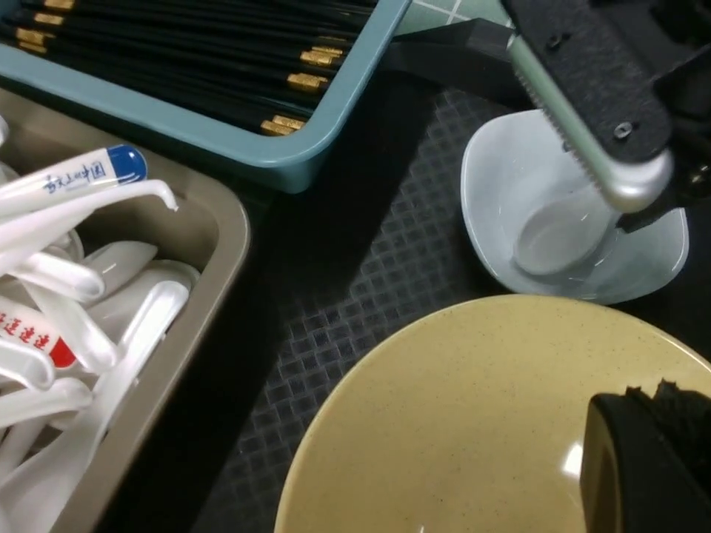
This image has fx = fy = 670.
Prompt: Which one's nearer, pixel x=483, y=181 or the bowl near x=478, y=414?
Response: The bowl near x=478, y=414

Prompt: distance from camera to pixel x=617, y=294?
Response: 14.6 inches

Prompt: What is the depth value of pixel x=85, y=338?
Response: 12.1 inches

